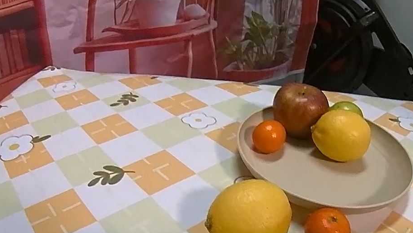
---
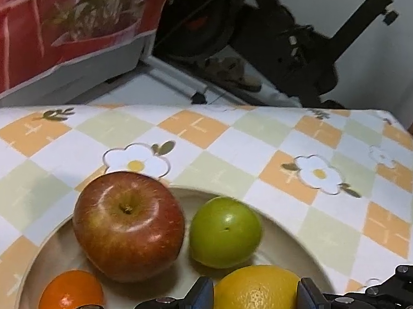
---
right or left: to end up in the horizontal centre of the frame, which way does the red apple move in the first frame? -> left
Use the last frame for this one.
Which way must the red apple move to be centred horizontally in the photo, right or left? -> right
